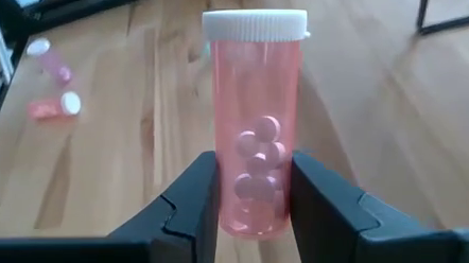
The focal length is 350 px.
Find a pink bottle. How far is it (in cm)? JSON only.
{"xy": [254, 36], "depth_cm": 8.4}
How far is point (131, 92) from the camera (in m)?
0.41
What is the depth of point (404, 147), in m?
0.28
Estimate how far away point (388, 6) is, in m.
0.39
